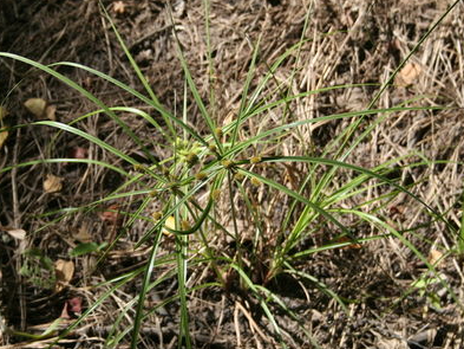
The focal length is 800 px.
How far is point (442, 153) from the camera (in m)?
0.68
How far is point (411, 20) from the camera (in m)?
0.72
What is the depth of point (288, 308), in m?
0.64
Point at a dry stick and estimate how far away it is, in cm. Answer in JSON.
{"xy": [17, 226], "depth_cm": 67.6}
